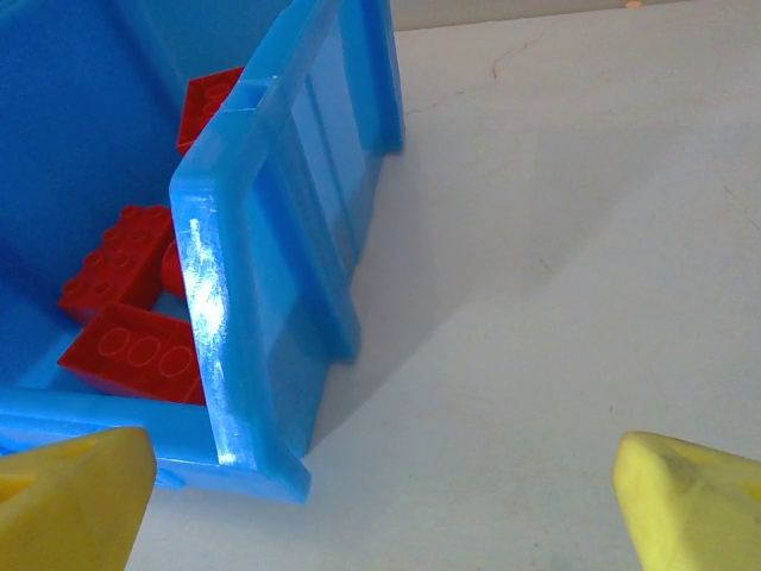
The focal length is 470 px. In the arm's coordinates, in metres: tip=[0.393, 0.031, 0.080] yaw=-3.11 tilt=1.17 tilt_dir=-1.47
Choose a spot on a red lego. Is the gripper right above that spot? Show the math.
Red lego: pixel (133, 351)
Spot straight below the gripper: (418, 530)
Gap right in the image ≈ -0.106 m
Gap up in the image ≈ 0.060 m
Image right, in the arm's axes = (cos(yaw), sin(yaw)) = (cos(-3.11), sin(-3.11)) = (-1.000, -0.032)
Image up, in the arm's axes = (-sin(yaw), cos(yaw)) = (0.032, -1.000)
Move = gap right · image right + gap up · image up = -0.106 · (-1.000, -0.032) + 0.060 · (0.032, -1.000) = (0.108, -0.057) m
Target = tip + move = (0.393, 0.031) + (0.108, -0.057) = (0.501, -0.026) m
Length of the move = √(0.108² + (-0.057)²) = 0.122 m
Lined up (within 0.02 m)? 0.122 ≥ 0.02, so no
